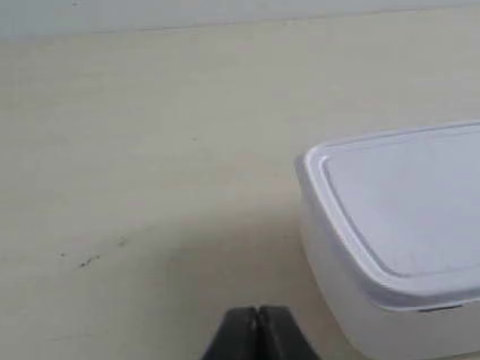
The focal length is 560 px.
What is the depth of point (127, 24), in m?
0.622
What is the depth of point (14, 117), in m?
0.483
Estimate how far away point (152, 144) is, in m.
0.455
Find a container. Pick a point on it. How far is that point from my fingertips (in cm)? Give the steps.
Where the fingertips would meet: pixel (259, 348), depth ≈ 12.0 cm
Container: pixel (462, 232), depth ≈ 28.9 cm
Ahead = object depth - fingertip depth = 28.9 - 12.0 = 16.9 cm
Right of the fingertips ≈ 10.7 cm
Down from the fingertips ≈ -1.5 cm
Straight-line distance = sqrt(ahead^2 + right^2 + down^2) = sqrt(16.9^2 + 10.7^2 + (-1.5)^2) = 20.1 cm
